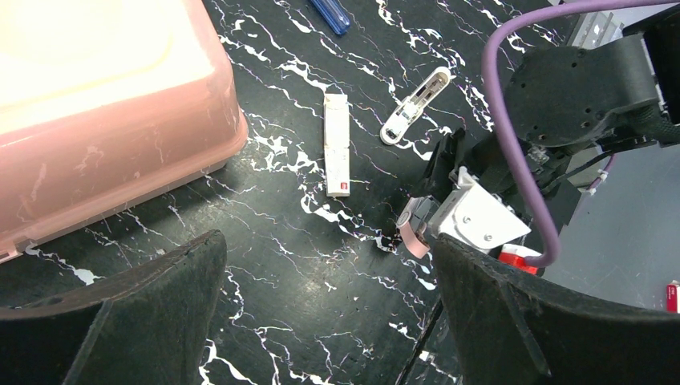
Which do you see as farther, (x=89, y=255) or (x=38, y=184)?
(x=89, y=255)

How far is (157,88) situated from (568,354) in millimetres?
195

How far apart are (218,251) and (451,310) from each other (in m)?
0.093

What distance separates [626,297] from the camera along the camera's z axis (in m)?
0.539

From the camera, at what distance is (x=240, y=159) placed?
391 millimetres

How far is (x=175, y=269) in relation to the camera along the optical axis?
10.2 centimetres

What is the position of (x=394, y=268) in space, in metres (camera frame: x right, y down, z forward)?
(0.076, 0.089, 0.428)

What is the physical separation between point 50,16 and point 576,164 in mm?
651

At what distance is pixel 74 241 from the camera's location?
33.2 cm

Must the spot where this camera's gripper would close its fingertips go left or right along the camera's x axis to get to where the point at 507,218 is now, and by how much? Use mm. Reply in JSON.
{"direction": "right", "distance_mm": 125}

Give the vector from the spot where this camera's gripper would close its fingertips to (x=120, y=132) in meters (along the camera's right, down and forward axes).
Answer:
(-0.113, -0.052, 0.037)

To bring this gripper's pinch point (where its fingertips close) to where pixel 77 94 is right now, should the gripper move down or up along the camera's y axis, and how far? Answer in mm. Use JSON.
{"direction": "up", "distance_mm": 66}

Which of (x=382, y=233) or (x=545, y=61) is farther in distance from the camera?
(x=382, y=233)

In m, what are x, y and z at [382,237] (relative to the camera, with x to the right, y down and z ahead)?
(0.060, 0.052, 0.429)

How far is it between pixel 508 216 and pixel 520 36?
0.451 m

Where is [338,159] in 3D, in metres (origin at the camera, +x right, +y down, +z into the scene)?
(0.006, -0.043, 0.405)

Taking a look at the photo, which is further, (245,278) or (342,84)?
(342,84)

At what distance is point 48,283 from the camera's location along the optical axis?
321mm

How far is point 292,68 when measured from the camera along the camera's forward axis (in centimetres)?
42.6

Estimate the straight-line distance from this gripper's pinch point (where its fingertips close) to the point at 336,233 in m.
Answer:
0.265

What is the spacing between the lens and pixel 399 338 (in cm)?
41.7

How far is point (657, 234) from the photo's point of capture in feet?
1.908

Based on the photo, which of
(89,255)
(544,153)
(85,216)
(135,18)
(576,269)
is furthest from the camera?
(576,269)

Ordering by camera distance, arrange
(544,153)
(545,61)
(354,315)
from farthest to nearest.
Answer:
(354,315) → (544,153) → (545,61)

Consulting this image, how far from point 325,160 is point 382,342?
22.5 cm

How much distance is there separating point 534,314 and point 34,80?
21.1cm

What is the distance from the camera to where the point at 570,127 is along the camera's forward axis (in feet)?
0.663
